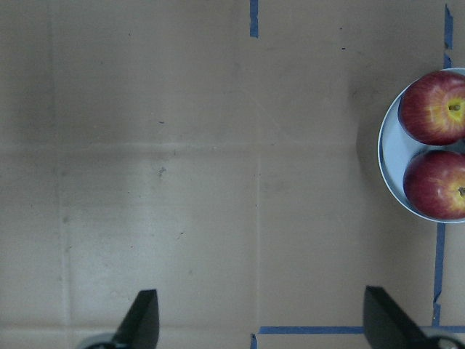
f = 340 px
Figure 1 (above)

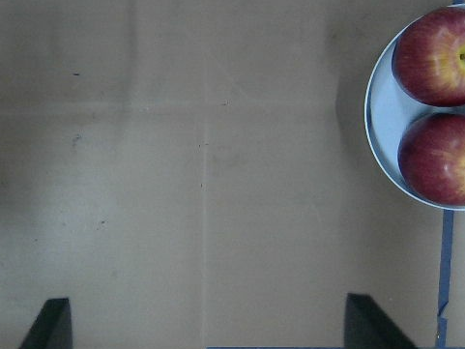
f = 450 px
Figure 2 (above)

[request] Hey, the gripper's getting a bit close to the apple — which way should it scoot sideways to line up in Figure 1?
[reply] right
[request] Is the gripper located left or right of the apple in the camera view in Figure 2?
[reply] left
